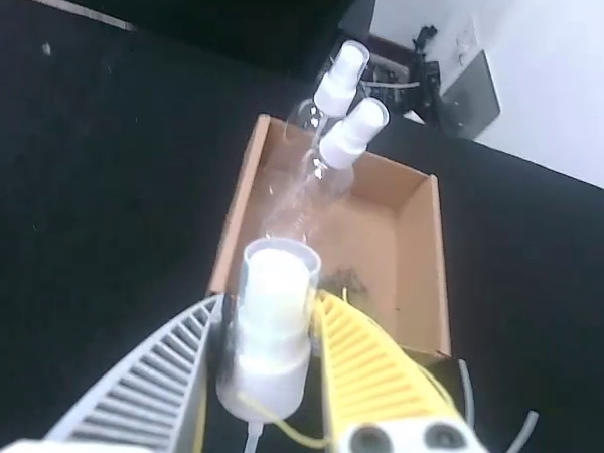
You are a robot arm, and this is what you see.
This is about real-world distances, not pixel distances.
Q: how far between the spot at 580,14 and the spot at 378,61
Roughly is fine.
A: 76cm
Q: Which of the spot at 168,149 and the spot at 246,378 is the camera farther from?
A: the spot at 168,149
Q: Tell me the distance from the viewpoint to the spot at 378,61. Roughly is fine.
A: 170cm
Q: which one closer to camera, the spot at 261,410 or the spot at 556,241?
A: the spot at 261,410
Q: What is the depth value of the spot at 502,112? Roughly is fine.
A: 127cm
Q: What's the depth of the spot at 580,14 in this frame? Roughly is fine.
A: 103cm
